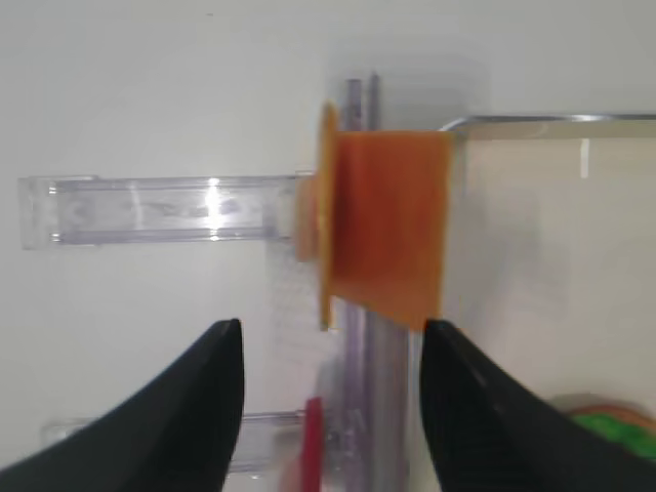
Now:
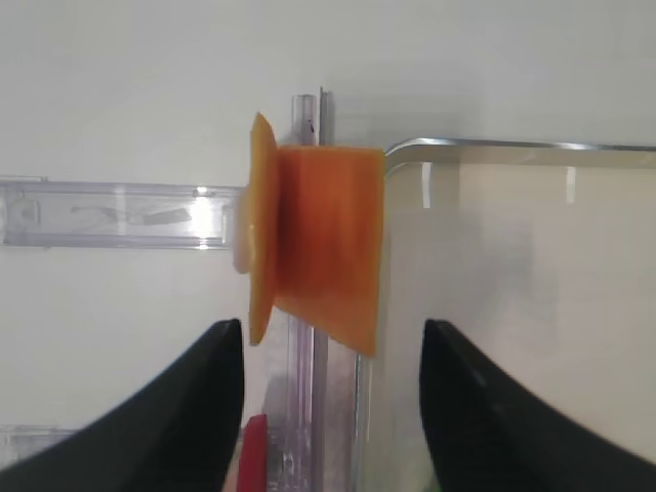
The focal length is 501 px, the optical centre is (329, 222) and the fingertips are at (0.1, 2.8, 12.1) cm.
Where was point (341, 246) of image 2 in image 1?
[401, 229]
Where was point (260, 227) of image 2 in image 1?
[332, 215]
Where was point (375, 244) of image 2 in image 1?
[441, 226]
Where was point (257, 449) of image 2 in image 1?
[314, 430]
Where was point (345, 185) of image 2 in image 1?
[409, 168]
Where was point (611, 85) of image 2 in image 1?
out of view
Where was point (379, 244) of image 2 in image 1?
[445, 226]
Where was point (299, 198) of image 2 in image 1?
[359, 183]
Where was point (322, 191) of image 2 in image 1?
[382, 175]
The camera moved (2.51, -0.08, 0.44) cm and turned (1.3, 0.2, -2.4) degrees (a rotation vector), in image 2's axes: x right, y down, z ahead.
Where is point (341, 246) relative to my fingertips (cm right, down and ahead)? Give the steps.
In image 1: (401, 229)
Lens distortion: small
Corrected for the turn = (401, 229) rotated by (-1.3, -0.2, 2.4) degrees = (399, 243)
Disparity in x = 399 - 341 = 58 px
Pixels from centre = 399 - 329 = 70 px
Depth = (focal length * move right - pixels from centre * move ahead) / disparity = (501 * 2.51 - 70 * 0.44) / 58 = (1257.51 - 30.8) / 58 = 1226.71 / 58 = 21.2 cm
Right of the camera = (x - centre x) * depth / focal length = (341 - 329) * 21.2 / 501 = 0.5 cm
Down from the camera = (y - centre y) * depth / focal length = (246 - 222) * 21.2 / 501 = 1.0 cm
Offset = (right, down, depth) - fingertips = (0.5, 1.0, 21.2) - (0.1, 2.8, 12.1) = (0.4, -1.8, 9.1) cm
Is that point where the fingertips would close? no
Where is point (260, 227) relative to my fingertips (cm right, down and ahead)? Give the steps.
In image 1: (332, 215)
Lens distortion: small
Corrected for the turn = (332, 215) rotated by (-1.3, -0.2, 2.4) degrees = (330, 226)
Disparity in x = 330 - 260 = 70 px
Pixels from centre = 330 - 329 = 1 px
Depth = (focal length * move right - pixels from centre * move ahead) / disparity = (501 * 2.51 - 1 * 0.44) / 70 = (1257.51 - 0.44) / 70 = 1257.07 / 70 = 18.0 cm
Right of the camera = (x - centre x) * depth / focal length = (260 - 329) * 18.0 / 501 = -2.5 cm
Down from the camera = (y - centre y) * depth / focal length = (227 - 222) * 18.0 / 501 = 0.2 cm
Offset = (right, down, depth) - fingertips = (-2.5, 0.2, 18.0) - (0.1, 2.8, 12.1) = (-2.6, -2.6, 5.9) cm
Is that point where the fingertips would close? no
